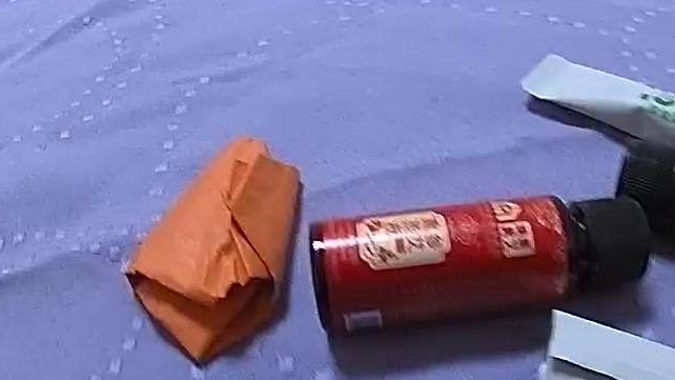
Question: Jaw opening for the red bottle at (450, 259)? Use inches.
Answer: 0.9

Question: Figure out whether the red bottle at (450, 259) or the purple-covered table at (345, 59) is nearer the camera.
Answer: red bottle

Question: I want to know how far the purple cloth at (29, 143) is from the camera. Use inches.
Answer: 7.8

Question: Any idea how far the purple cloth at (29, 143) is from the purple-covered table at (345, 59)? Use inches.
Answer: 4.3

